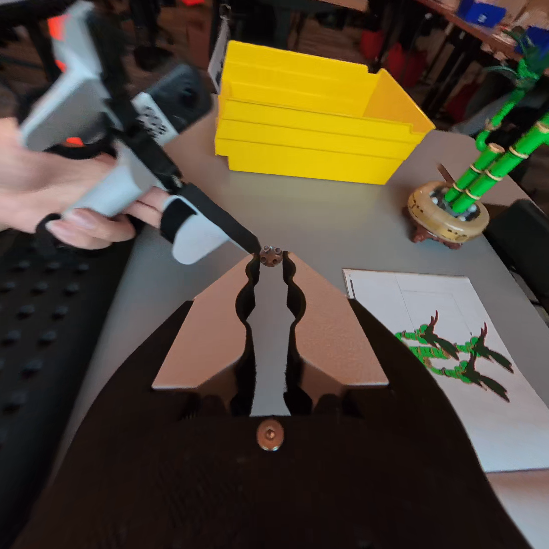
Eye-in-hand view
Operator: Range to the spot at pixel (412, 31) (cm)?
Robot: It's about 267 cm away.
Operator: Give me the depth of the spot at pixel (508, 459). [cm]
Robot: Roughly 19 cm from the viewpoint.
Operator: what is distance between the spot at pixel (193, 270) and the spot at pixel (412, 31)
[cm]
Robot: It's about 406 cm.
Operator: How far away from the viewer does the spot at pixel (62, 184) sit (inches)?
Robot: Close to 7 in.
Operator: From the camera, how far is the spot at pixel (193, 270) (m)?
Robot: Roughly 0.25 m from the viewpoint.
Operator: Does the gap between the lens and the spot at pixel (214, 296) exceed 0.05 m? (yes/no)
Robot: yes
